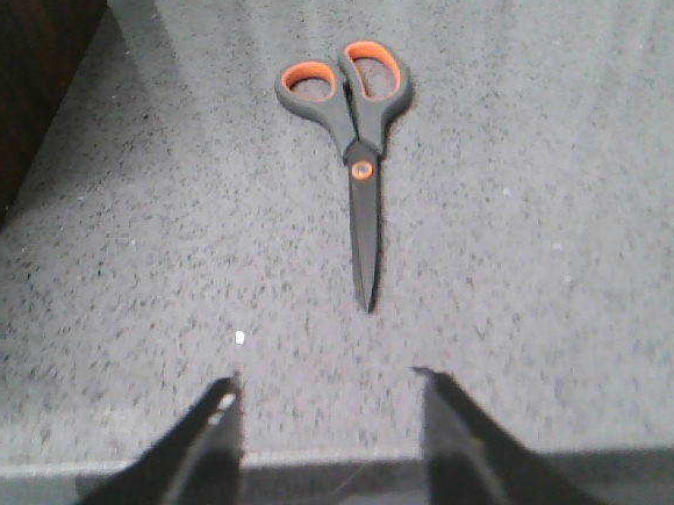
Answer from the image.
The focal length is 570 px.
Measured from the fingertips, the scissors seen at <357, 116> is 23.2 centimetres away.
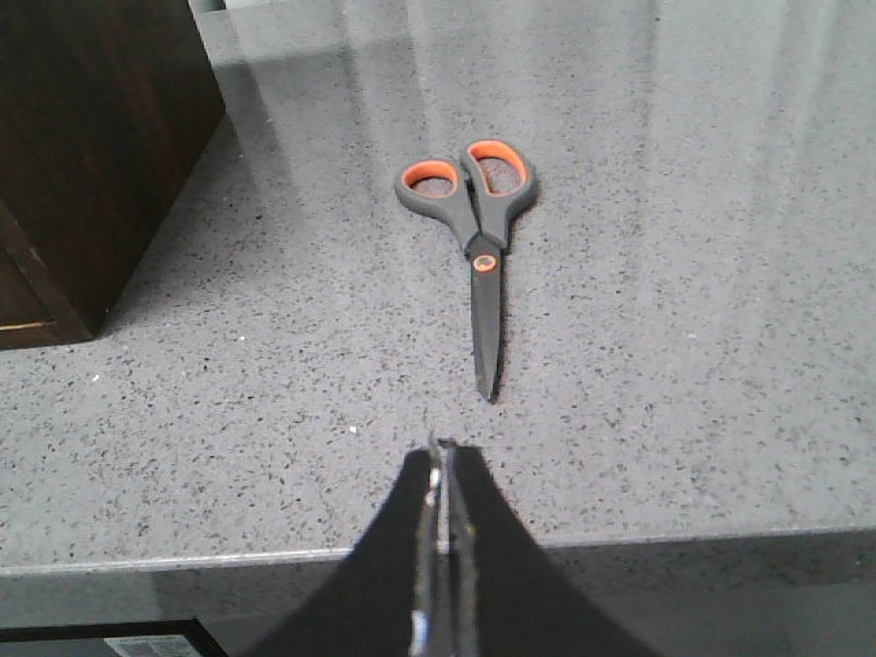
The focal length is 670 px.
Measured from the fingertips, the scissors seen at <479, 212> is 25.4 centimetres away.
